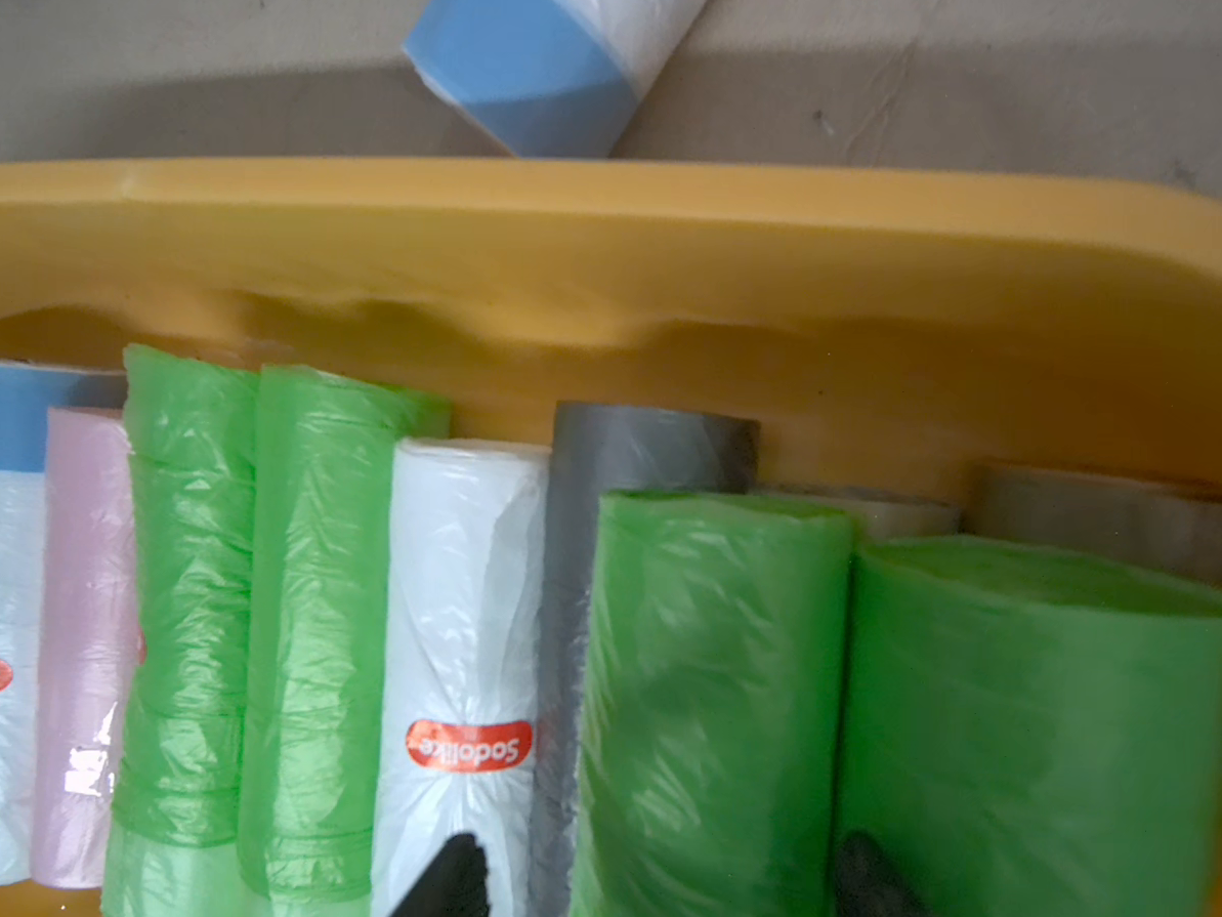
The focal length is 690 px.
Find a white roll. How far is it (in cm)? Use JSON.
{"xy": [469, 492], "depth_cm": 14.9}
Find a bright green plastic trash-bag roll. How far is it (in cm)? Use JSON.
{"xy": [721, 573], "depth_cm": 9.7}
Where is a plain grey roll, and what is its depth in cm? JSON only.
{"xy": [1186, 531], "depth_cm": 10.9}
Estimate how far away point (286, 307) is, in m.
0.20
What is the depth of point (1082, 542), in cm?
11.6
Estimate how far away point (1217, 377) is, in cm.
10.6
